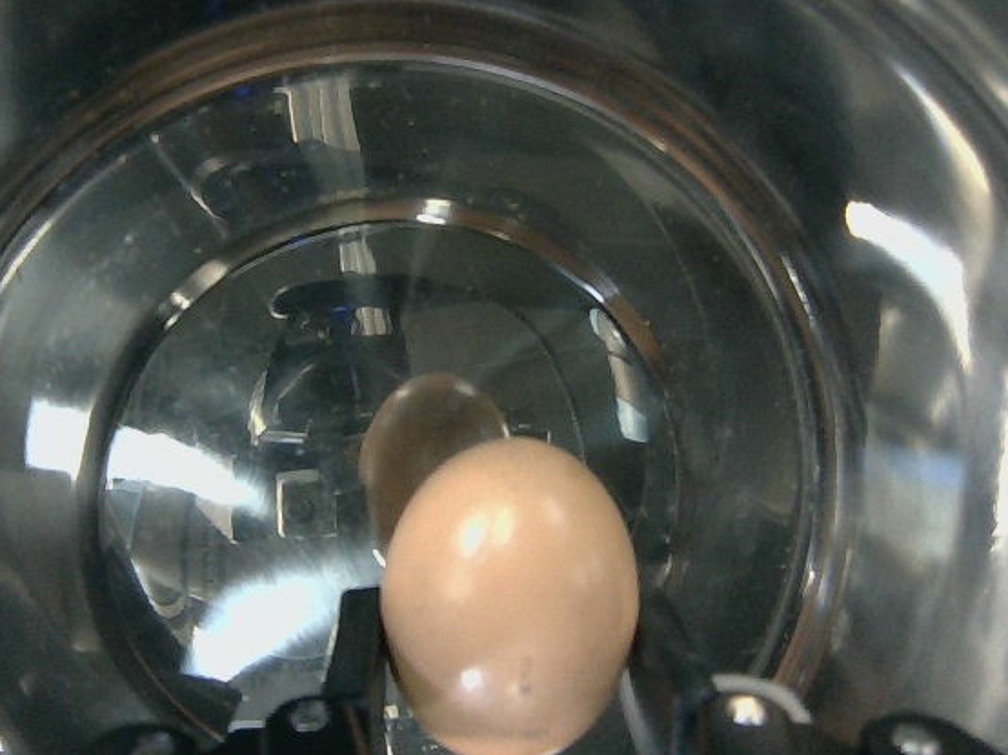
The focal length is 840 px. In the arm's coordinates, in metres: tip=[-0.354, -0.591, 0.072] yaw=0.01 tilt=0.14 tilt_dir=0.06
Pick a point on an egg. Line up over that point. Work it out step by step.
Egg: pixel (510, 581)
Spot straight below the gripper: (501, 639)
Offset right in the picture ≈ -0.006 m
Offset up in the picture ≈ 0.024 m
Picture right, in the arm's axes = (cos(yaw), sin(yaw)) = (cos(0.01), sin(0.01)) = (1.000, 0.010)
Picture up, in the arm's axes = (-sin(yaw), cos(yaw)) = (-0.010, 1.000)
Move = offset right · picture right + offset up · picture up = -0.006 · (1.000, 0.010) + 0.024 · (-0.010, 1.000) = (-0.006, 0.024) m
Target = tip + move = (-0.354, -0.591) + (-0.006, 0.024) = (-0.360, -0.567) m
Length of the move = √((-0.006)² + 0.024²) = 0.025 m
Lined up before moving (within 0.02 m)? 0.025 ≥ 0.02, so no
